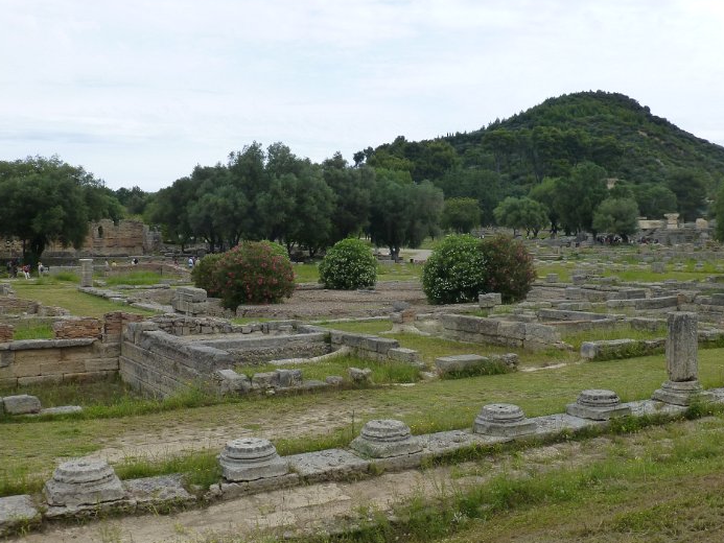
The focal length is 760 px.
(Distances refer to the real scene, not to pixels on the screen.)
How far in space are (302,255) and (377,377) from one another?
4263cm

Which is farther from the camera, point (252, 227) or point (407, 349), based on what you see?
point (252, 227)

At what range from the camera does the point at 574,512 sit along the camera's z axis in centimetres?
584

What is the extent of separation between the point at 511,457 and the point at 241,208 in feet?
141

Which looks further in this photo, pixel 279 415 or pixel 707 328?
pixel 707 328

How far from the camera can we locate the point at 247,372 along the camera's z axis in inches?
504

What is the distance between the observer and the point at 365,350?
15.2m

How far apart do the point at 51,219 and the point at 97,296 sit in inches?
660

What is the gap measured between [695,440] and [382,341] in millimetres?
7535

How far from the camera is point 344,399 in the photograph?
1105 centimetres

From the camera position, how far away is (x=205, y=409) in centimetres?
1075

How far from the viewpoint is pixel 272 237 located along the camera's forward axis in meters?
51.3

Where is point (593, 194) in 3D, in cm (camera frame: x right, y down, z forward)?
(2442, -809, 7946)

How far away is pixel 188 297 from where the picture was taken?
24.1 meters

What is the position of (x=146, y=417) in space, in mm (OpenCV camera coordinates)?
(-2936, 1989, 10424)

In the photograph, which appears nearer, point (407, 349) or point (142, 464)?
point (142, 464)

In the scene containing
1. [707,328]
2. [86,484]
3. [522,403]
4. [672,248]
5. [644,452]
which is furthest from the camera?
[672,248]

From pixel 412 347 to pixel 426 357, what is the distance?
143 centimetres

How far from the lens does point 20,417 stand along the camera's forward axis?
10.9 meters

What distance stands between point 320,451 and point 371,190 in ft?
158

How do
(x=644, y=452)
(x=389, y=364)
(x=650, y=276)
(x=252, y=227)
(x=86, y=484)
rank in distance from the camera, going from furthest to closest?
1. (x=252, y=227)
2. (x=650, y=276)
3. (x=389, y=364)
4. (x=644, y=452)
5. (x=86, y=484)

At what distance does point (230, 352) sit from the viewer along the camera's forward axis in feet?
47.7

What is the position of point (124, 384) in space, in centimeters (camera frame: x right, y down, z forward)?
(-497, 237, 1601)
